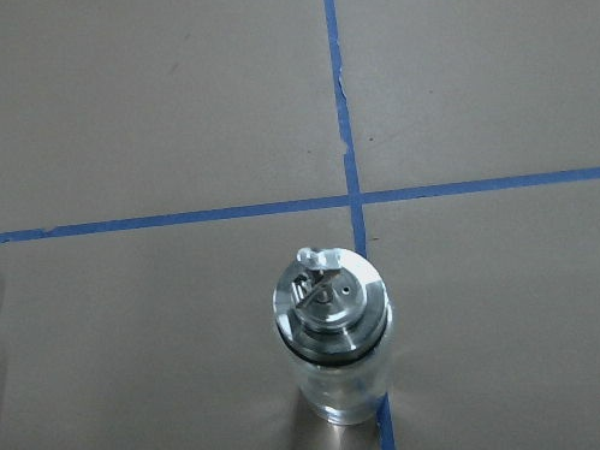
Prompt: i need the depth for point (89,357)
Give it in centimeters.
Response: 41.7 cm from the camera.

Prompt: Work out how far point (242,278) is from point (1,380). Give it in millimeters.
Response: 196 mm

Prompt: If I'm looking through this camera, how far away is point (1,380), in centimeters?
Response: I'd say 41.4 cm.

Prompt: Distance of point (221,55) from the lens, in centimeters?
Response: Roughly 54.3 cm.

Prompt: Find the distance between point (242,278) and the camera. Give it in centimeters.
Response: Its depth is about 43.6 cm.

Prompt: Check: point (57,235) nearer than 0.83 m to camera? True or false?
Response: True

